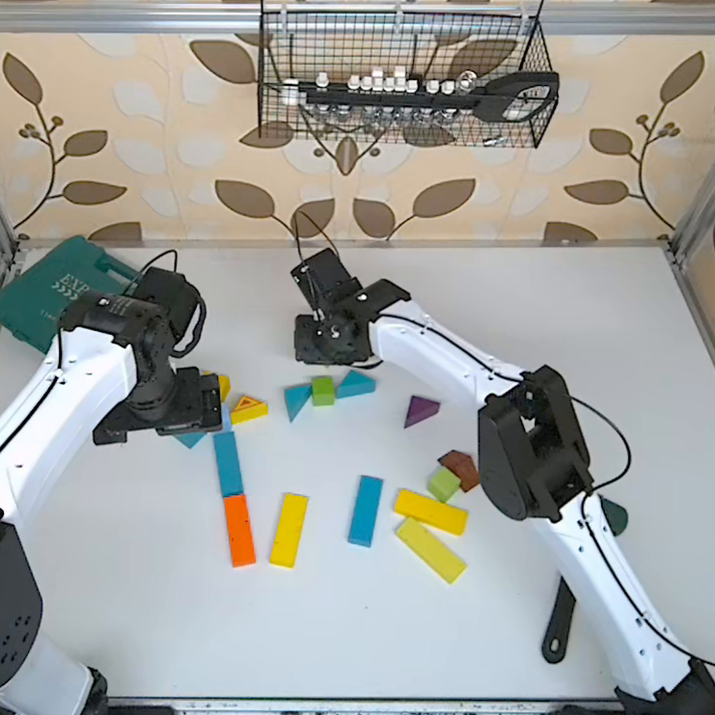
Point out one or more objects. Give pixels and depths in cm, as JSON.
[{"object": "purple triangle block", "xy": [417, 411], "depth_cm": 99.4}, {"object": "yellow rectangular block", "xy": [288, 530], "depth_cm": 90.4}, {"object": "orange rectangular block", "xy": [239, 535], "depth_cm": 90.1}, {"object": "yellow rectangular block", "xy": [409, 505], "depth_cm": 93.0}, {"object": "teal long block upright", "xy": [369, 500], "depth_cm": 93.2}, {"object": "lime yellow rectangular block", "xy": [409, 530], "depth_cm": 90.1}]
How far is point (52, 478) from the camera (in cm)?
50.3
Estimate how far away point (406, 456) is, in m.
0.979
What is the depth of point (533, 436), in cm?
70.5
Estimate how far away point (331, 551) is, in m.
0.890
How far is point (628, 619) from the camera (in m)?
0.661
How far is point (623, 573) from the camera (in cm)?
66.6
